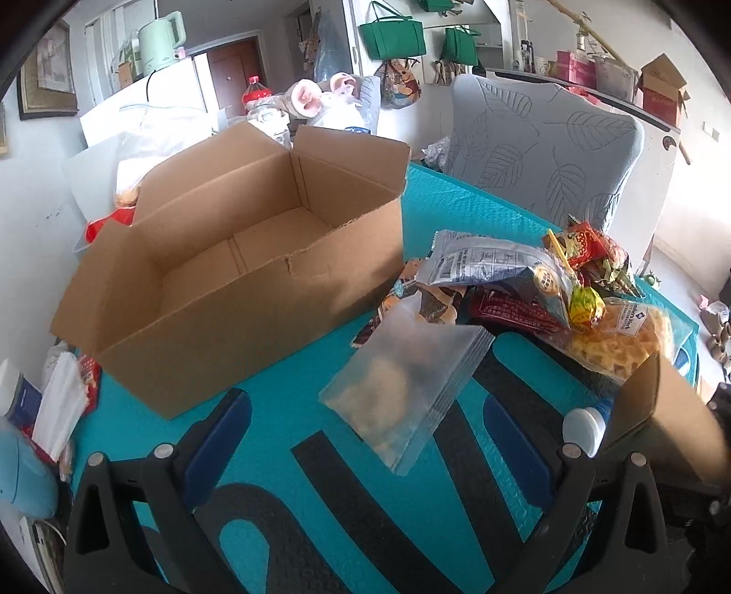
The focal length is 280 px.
In this image, the depth of the spot at pixel (475, 194) is roughly 14.1 in.
Looking at the spot at pixel (412, 379) and the spot at pixel (436, 280), the one further back is the spot at pixel (436, 280).
Of the spot at pixel (356, 210) and the spot at pixel (562, 301), the camera is closer to the spot at pixel (562, 301).
The spot at pixel (550, 284) is at a depth of 5.9 in.
Along the camera's viewing axis, the spot at pixel (443, 150) is 67.0 in out.
